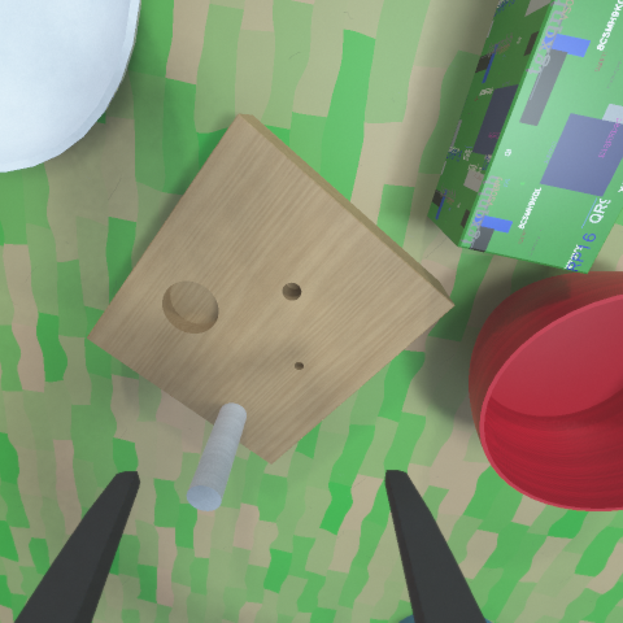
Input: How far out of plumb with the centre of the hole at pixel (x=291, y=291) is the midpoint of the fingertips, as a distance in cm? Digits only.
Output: 2.7
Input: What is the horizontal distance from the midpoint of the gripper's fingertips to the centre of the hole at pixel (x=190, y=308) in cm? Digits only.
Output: 5.0
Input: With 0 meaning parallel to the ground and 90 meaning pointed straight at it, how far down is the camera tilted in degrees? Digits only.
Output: 65
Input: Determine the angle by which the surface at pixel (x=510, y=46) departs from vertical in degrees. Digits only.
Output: 0
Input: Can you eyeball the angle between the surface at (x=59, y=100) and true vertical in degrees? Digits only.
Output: 53
